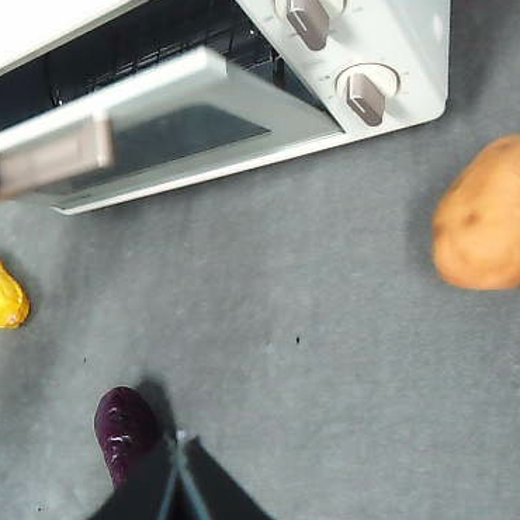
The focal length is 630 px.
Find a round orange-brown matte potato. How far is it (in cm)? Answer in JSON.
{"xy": [503, 210], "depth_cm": 33.6}
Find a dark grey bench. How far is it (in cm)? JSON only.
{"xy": [329, 388], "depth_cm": 42.4}
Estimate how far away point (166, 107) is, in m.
0.374
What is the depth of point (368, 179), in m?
0.452
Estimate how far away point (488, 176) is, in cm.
34.6
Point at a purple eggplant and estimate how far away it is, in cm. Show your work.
Pixel: (125, 432)
Opposite edges: (98, 444), (159, 422)
Apparent span = sqrt((159 - 98)^2 + (444 - 422)^2) = 65 px
True span ≈ 5.0 cm
Distance from the camera = focal length * true span / apparent span = 630 * 5.0 / 65 = 48.5 cm
